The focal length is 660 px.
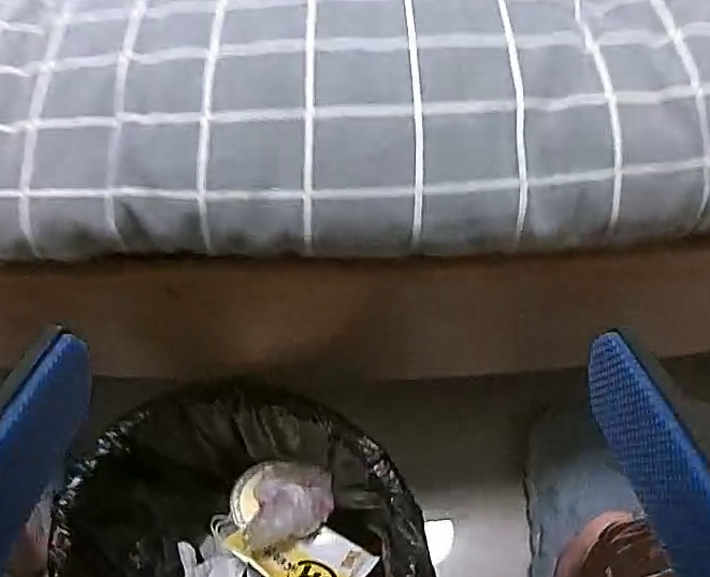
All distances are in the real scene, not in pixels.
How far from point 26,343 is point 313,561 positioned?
29.7cm

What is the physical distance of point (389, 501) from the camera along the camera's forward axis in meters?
0.456

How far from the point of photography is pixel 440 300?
0.394 meters

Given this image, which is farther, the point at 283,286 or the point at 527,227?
the point at 283,286

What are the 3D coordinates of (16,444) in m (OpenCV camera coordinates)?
(-0.049, 0.025, 0.087)

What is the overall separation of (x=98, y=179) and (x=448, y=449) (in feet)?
1.743

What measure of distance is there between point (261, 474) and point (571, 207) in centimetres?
40.6

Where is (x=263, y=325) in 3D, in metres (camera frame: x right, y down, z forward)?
(-0.059, 0.024, 0.426)

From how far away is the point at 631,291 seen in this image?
0.391 metres

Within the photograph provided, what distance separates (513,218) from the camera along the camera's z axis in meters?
0.301

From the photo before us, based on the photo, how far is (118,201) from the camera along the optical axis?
0.300 metres

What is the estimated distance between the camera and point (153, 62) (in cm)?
30.8

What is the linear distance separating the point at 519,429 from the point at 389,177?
509 mm

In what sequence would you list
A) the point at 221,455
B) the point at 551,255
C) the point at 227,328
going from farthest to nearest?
the point at 221,455 > the point at 227,328 > the point at 551,255

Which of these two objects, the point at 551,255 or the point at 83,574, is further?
the point at 83,574

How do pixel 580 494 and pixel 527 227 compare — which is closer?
pixel 527 227

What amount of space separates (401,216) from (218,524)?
45.9 centimetres

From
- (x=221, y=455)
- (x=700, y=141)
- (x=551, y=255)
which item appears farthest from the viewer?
(x=221, y=455)

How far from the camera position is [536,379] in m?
0.750

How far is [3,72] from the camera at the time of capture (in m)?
0.317

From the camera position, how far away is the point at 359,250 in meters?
0.311

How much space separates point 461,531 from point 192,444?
1.011 feet

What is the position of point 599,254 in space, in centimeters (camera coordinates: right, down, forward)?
(13.6, -1.6, 35.1)
